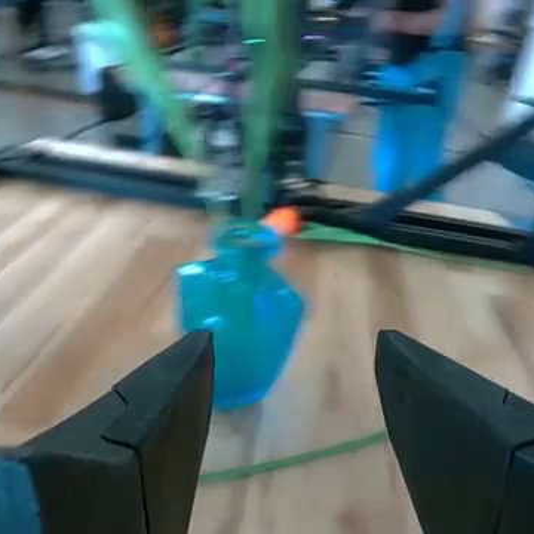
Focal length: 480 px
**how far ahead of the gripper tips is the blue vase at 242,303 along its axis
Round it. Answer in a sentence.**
For the fingertips to be even with the blue vase at 242,303, the arm must advance 18 centimeters.

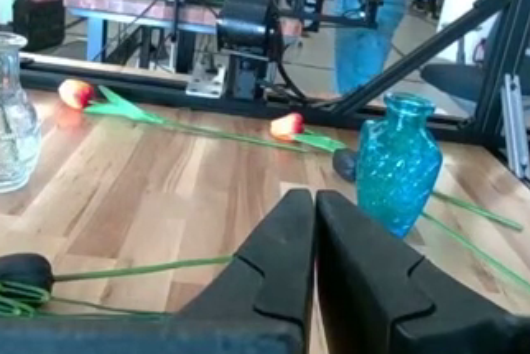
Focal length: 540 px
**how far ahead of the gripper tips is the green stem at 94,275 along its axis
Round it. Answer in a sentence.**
For the fingertips to be even with the green stem at 94,275, the arm must advance 23 centimeters.

